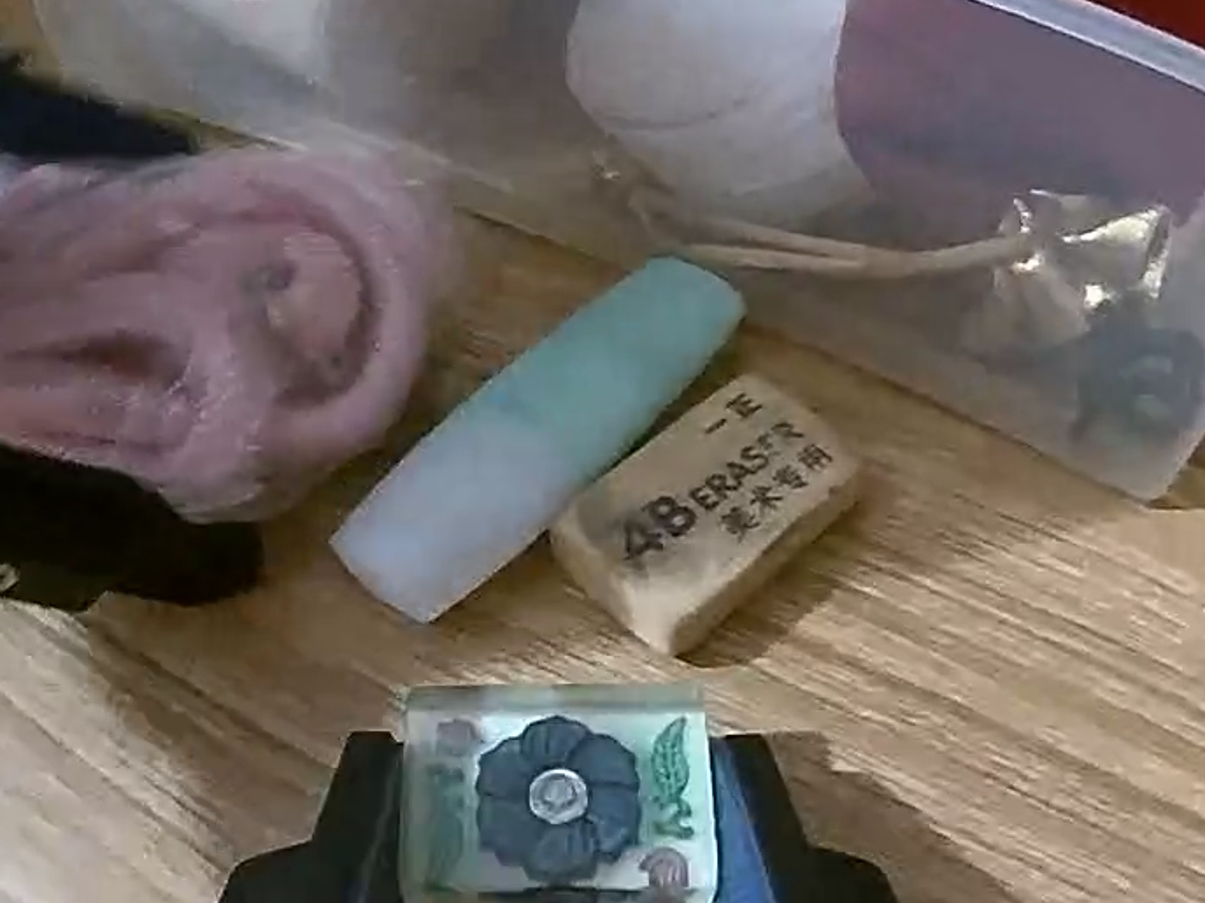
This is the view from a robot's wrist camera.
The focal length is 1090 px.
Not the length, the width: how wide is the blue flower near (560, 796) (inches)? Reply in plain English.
Something like 0.7 in.
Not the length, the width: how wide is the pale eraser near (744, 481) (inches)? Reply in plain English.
Something like 1.0 in.
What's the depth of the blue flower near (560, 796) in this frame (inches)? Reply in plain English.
4.6 in.
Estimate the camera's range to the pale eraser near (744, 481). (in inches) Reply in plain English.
About 5.7 in from the camera.
